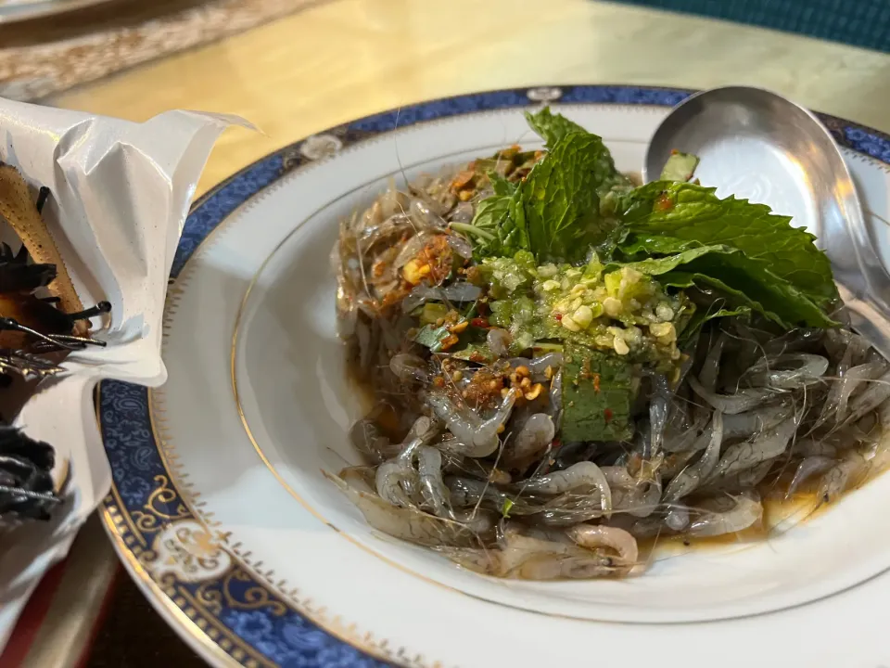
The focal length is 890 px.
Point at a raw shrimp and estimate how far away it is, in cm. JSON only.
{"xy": [533, 560], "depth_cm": 19.7}
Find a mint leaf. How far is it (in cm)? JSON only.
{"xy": [734, 231], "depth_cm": 22.0}
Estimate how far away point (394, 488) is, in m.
0.21
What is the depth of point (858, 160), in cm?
25.3
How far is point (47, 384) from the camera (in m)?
0.18
